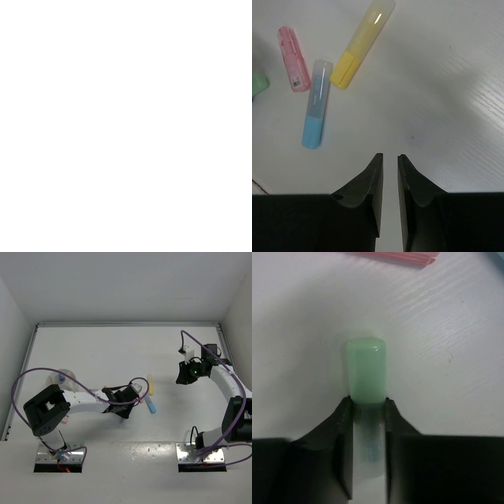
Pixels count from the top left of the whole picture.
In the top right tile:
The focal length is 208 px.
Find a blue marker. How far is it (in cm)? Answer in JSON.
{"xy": [315, 105], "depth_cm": 26.6}
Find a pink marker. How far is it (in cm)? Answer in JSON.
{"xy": [293, 59], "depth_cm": 26.6}
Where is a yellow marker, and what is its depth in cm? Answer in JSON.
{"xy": [360, 45], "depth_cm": 23.4}
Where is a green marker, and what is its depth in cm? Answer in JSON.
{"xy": [254, 84], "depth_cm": 29.3}
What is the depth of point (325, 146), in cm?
28.8
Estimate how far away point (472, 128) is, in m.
0.225
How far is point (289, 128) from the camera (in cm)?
30.2
